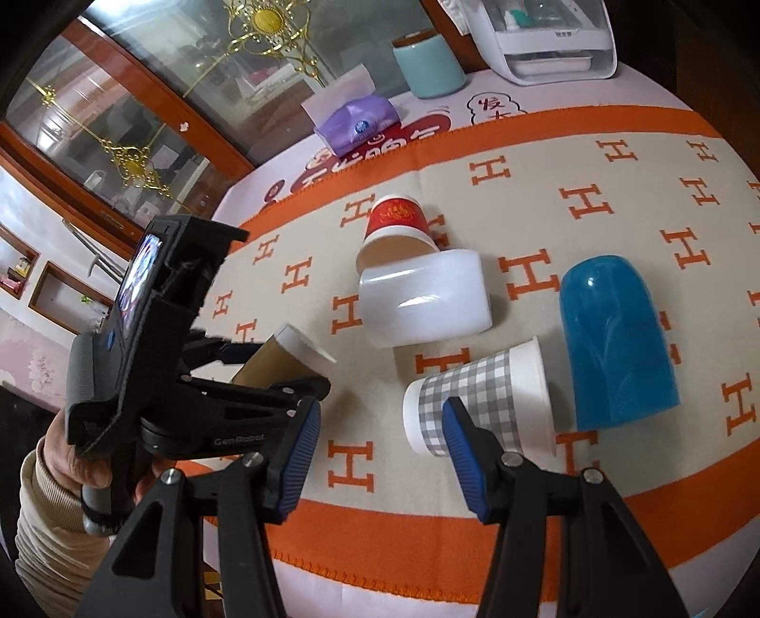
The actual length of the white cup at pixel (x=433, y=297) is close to 8.9 cm.
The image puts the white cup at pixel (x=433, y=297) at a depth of 19.1 cm.
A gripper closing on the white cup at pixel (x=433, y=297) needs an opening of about 6.1 cm.
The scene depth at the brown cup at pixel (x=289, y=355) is 19.0 cm.
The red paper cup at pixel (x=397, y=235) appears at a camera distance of 20.8 cm.
